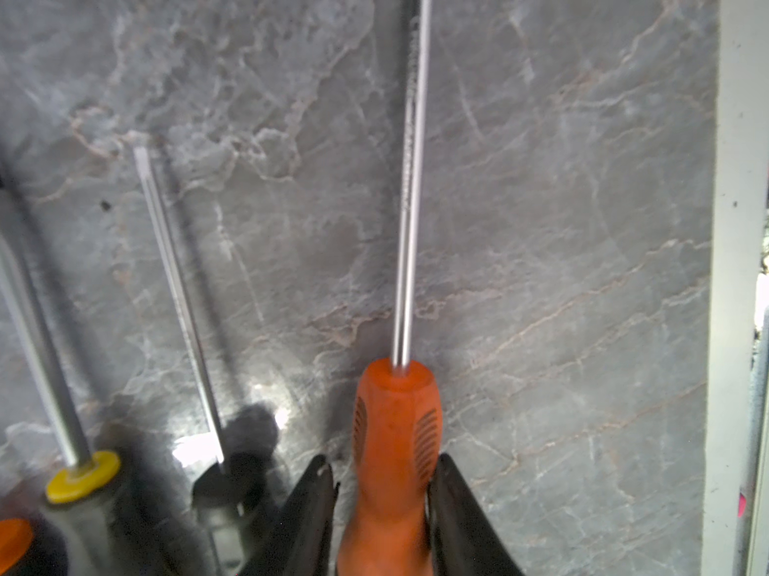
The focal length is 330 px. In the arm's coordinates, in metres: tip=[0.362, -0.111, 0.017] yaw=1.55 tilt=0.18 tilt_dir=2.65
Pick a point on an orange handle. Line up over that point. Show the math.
Orange handle: at (395, 410)
Where the gripper would land: (378, 478)
Offset right in the image: about 0.002 m
Offset up in the image: about 0.028 m
Image right, in the arm's axes = (cos(yaw), sin(yaw)) = (cos(1.55), sin(1.55)) = (0.021, 1.000)
Image up, in the arm's axes = (-sin(yaw), cos(yaw)) = (-1.000, 0.021)
Move = offset right * image right + offset up * image up = 0.002 * (0.021, 1.000) + 0.028 * (-1.000, 0.021) = (-0.028, 0.003) m
New position = tip + move = (0.362, -0.111) + (-0.028, 0.003) = (0.334, -0.108) m
Distance to move = sqrt((-0.028)^2 + 0.003^2) = 0.028 m
Already lined up (within 0.02 m)? 0.028 >= 0.02, so no
